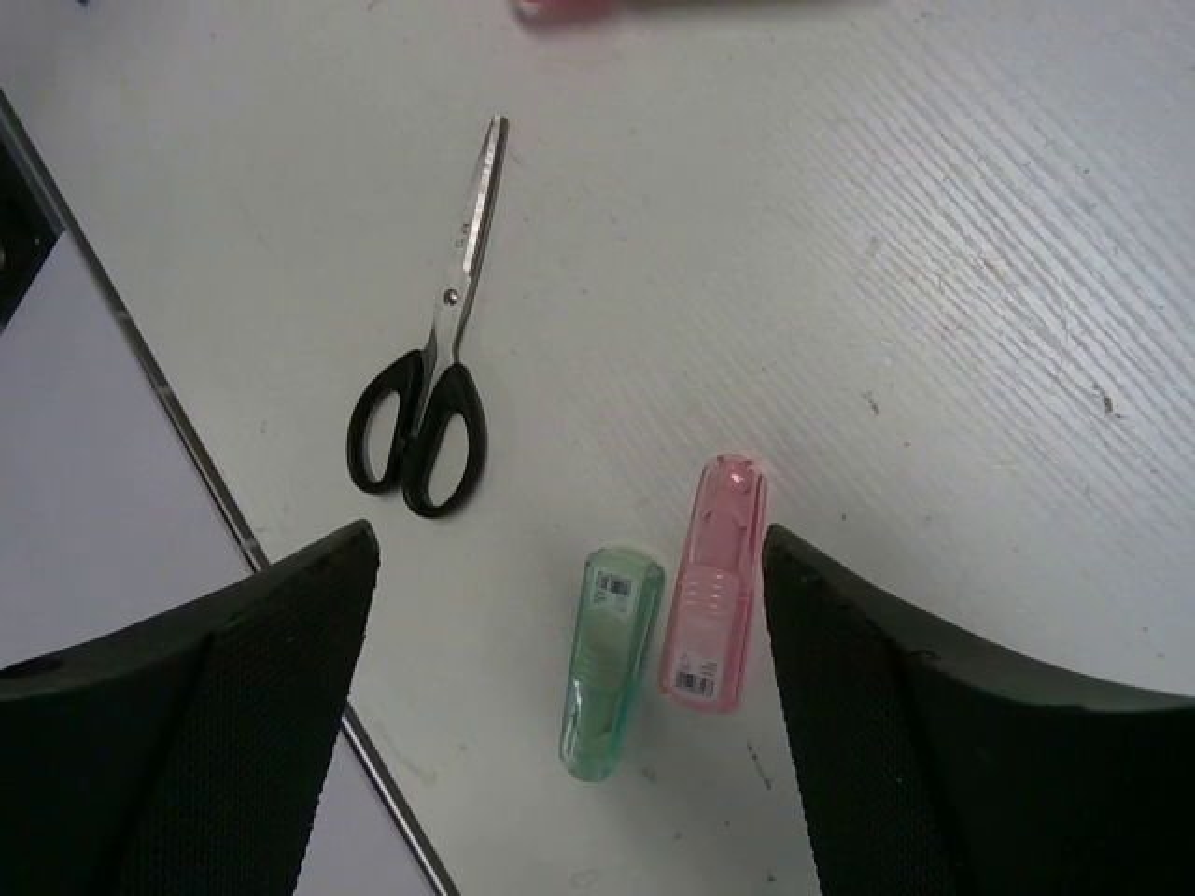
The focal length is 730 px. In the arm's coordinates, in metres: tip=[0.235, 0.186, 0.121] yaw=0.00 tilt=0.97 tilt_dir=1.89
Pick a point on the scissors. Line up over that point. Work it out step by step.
Scissors: at (434, 387)
Spot straight below the gripper: (706, 513)
Gap right in the image: about -0.111 m
Gap up in the image: about 0.046 m
Image right, in the arm's axes = (cos(yaw), sin(yaw)) = (cos(0.00), sin(0.00)) = (1.000, 0.000)
Image up, in the arm's axes = (-sin(yaw), cos(yaw)) = (0.000, 1.000)
Move = gap right * image right + gap up * image up = -0.111 * (1.000, 0.000) + 0.046 * (0.000, 1.000) = (-0.111, 0.046) m
Target = tip + move = (0.235, 0.186) + (-0.111, 0.046) = (0.124, 0.232) m
Length of the move = sqrt((-0.111)^2 + 0.046^2) = 0.120 m
Lined up already (within 0.02 m)? 0.120 >= 0.02, so no
